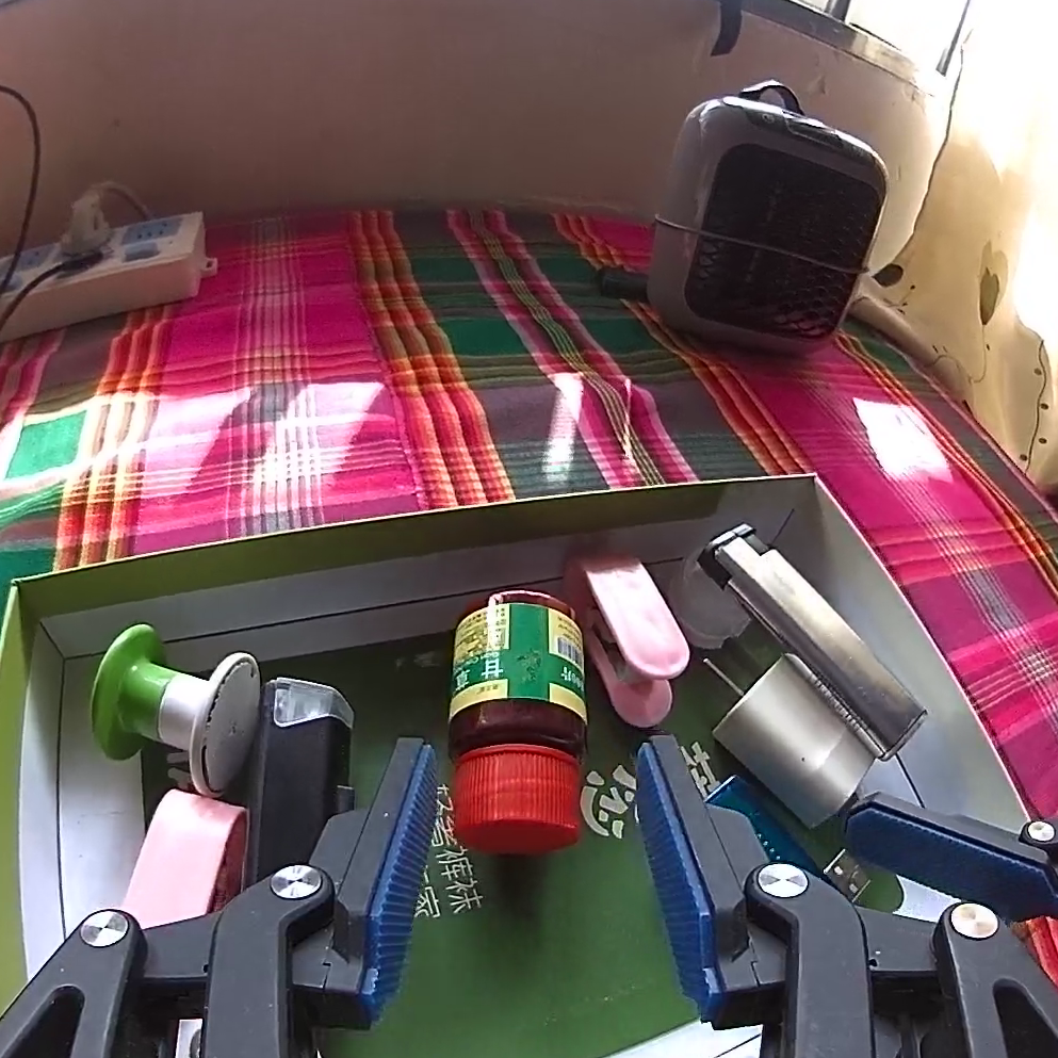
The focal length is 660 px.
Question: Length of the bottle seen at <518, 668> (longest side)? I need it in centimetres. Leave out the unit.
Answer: 6.0

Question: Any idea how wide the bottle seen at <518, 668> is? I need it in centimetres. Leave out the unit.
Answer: 3.0

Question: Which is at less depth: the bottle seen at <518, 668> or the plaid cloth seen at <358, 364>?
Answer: bottle

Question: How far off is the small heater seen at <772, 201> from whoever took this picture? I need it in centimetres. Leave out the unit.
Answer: 26.6

